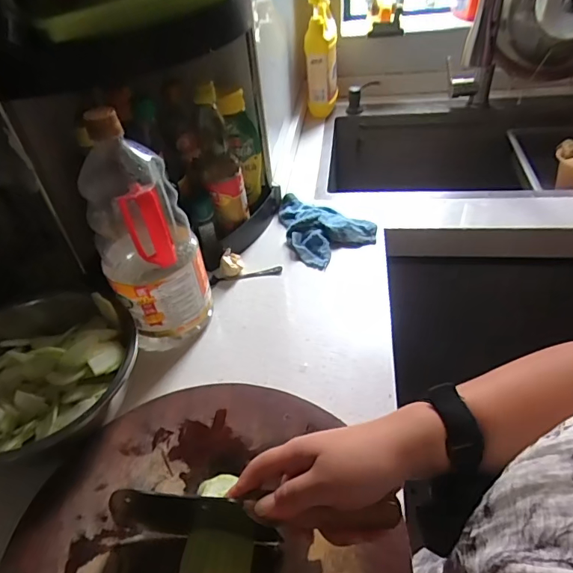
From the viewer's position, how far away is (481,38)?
82.2 cm

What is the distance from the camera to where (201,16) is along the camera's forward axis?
0.55 meters

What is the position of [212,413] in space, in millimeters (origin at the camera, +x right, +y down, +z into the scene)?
(-80, 136, 479)

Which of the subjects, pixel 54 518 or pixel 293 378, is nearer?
pixel 54 518

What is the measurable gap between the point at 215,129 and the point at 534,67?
81.7cm

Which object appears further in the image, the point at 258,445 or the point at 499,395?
the point at 258,445

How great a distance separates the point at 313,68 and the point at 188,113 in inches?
17.80

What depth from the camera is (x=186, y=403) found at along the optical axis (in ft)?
1.61

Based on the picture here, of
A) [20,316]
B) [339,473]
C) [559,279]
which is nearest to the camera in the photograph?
[339,473]

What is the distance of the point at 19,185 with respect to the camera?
0.52m

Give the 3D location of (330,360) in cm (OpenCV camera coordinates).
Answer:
(5.5, 9.5, 57.0)

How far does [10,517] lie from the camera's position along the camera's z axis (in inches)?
19.44

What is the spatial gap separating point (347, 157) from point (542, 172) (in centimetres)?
45.8

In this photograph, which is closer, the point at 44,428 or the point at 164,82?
the point at 44,428

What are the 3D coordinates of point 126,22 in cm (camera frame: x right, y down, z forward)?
(-17.0, -27.9, 48.6)

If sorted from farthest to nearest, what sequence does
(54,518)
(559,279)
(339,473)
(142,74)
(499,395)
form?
(559,279), (142,74), (54,518), (499,395), (339,473)

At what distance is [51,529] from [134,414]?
12.6cm

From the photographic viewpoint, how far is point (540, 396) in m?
0.32

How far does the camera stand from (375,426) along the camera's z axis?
0.32 metres

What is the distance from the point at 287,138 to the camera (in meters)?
1.02

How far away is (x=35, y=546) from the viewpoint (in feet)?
1.29

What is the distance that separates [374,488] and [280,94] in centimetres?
91.5

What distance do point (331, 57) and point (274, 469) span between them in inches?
38.53
